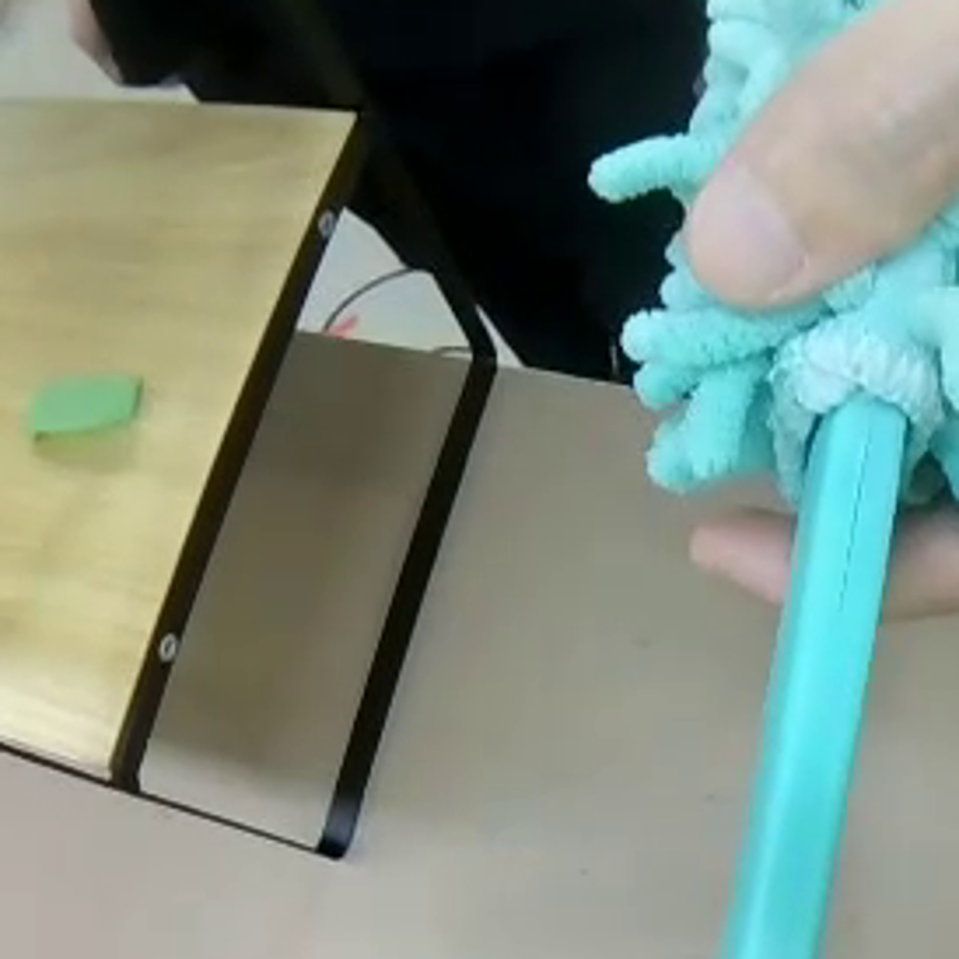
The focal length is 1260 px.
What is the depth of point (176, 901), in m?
0.458
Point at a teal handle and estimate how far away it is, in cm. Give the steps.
Pixel: (848, 505)
Opposite edges: (728, 916), (821, 934)
Apparent size = sqrt((821 - 728)^2 + (934 - 916)^2) = 95 px
Real size: about 1.1 cm
Distance from the camera = focal length * real size / apparent size = 1260 * 1.1 / 95 = 14.6 cm
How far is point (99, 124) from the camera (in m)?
0.356
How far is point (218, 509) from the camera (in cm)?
32.2
